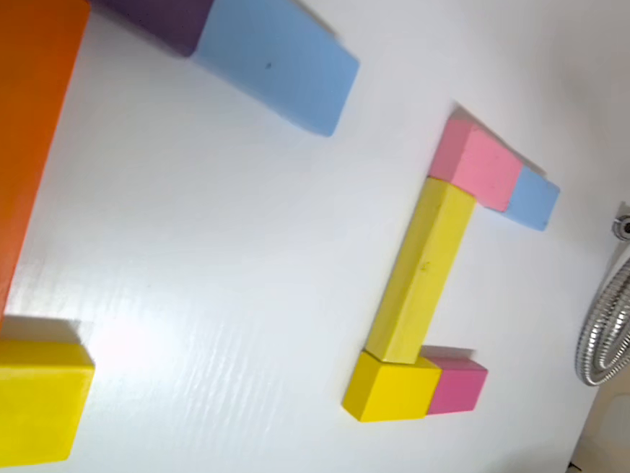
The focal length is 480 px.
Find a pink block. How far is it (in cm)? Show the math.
Position in the image: (477, 165)
Edges: (463, 190), (493, 136)
Size in pixels = √((493 − 463)² + (190 − 136)²) = 62 px
Real size ≈ 2.9 cm
Depth = focal length × real size / size in pixels = 480 × 2.9 / 62 = 22.5 cm
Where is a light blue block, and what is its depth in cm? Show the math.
Position in the image: (265, 47)
Edges: (250, 95), (303, 10)
Size in pixels = √((303 − 250)² + (95 − 10)²) = 100 px
Real size ≈ 3.1 cm
Depth = focal length × real size / size in pixels = 480 × 3.1 / 100 = 14.9 cm
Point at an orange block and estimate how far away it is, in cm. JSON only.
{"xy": [5, 26], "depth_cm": 10.8}
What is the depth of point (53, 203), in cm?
13.4
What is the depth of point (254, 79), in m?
0.148
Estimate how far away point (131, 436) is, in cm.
17.4
